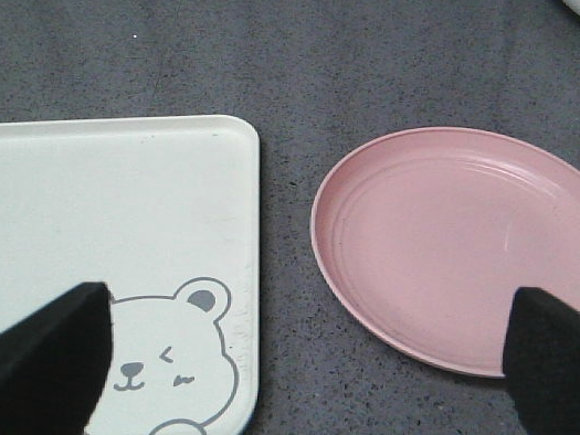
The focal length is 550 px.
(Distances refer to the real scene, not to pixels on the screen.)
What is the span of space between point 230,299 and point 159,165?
5.41 inches

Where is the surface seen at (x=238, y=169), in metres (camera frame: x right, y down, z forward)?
(-0.039, -0.036, 0.415)

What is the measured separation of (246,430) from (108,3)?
0.511 m

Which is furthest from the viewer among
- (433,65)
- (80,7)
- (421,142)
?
(80,7)

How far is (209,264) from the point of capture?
358 millimetres

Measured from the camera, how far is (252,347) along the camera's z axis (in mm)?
307

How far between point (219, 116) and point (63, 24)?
263 millimetres

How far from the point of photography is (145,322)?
0.332 m

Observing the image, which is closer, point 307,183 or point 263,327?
point 263,327

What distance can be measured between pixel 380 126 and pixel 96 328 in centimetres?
37.2

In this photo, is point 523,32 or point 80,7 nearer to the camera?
point 523,32

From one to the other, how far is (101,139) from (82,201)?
6.8 centimetres

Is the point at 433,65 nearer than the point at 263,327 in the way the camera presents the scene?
No

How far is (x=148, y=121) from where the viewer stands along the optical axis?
0.444m

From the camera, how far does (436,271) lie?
1.141 feet

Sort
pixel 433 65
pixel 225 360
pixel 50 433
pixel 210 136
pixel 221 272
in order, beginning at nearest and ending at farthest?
pixel 50 433 → pixel 225 360 → pixel 221 272 → pixel 210 136 → pixel 433 65

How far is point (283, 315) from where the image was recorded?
336mm

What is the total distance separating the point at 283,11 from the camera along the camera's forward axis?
1.961ft

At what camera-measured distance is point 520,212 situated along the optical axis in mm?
375

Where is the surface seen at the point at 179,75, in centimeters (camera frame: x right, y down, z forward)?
(-10.3, -13.4, 51.5)

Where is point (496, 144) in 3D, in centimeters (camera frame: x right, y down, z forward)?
(15.3, -5.4, 39.9)

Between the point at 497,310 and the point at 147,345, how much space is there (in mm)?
205

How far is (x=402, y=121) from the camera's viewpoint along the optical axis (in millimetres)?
456
